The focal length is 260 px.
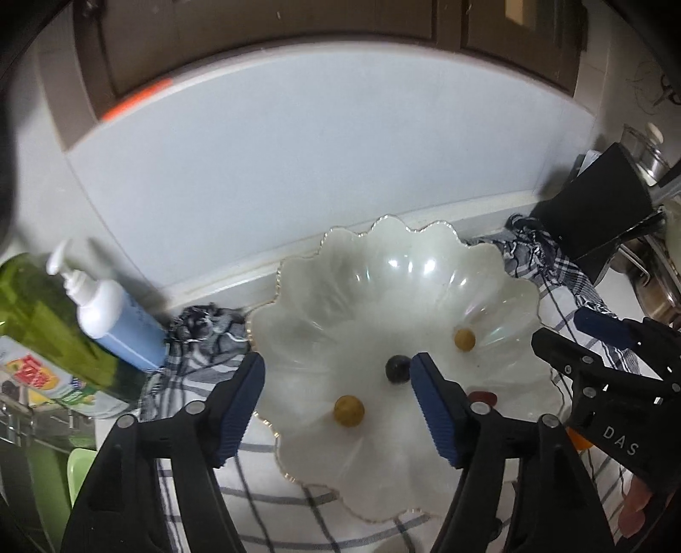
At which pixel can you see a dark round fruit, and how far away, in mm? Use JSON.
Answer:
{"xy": [397, 368], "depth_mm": 217}

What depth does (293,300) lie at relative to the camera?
0.242m

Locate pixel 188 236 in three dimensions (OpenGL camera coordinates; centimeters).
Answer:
(-14.1, 5.0, -21.6)

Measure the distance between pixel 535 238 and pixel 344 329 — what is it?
1.110 feet

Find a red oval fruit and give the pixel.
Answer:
(483, 398)

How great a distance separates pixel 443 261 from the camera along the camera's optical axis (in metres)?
0.272

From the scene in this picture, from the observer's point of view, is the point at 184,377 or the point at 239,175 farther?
the point at 184,377

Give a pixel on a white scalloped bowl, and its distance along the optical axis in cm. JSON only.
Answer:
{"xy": [383, 272], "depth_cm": 28.1}

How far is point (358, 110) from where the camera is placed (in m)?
0.180

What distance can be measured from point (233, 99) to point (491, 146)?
0.948 ft

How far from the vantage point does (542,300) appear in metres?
0.280

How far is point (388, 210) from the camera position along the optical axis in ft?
0.935

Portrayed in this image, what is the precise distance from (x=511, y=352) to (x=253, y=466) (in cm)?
27.4

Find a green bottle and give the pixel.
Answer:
(47, 323)

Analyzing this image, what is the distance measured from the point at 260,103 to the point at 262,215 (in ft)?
0.352

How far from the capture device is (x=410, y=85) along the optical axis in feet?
0.556

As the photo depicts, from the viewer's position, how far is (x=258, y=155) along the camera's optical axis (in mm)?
185

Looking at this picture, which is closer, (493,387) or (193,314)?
(493,387)

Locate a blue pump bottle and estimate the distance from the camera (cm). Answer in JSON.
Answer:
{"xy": [115, 323], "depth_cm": 16.7}

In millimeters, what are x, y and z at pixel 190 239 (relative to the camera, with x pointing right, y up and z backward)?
(-141, 48, -220)

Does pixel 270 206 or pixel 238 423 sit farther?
pixel 270 206

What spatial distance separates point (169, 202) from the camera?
0.182 m
